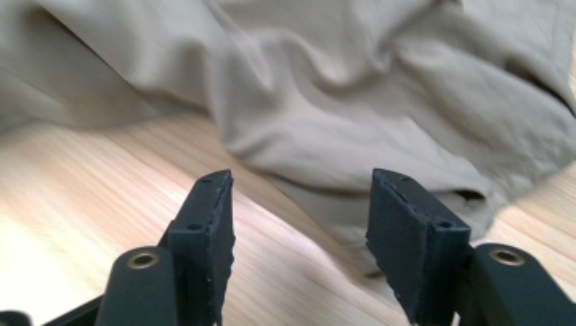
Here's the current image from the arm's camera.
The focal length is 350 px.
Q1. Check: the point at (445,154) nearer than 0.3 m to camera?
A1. yep

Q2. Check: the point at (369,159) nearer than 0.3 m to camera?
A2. yep

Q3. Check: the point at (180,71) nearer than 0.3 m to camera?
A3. yep

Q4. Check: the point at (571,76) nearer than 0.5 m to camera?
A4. yep

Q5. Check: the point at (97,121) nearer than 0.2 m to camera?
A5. yep

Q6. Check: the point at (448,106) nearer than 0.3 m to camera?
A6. yep

